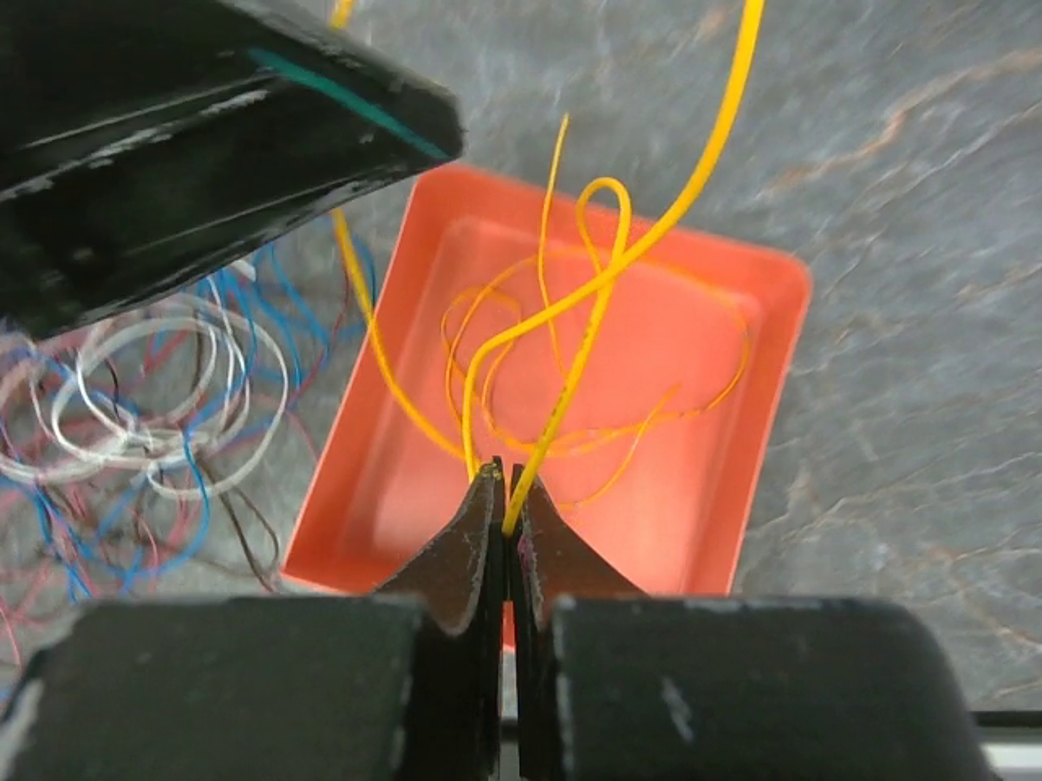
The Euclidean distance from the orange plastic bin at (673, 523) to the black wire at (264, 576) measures 22 cm.
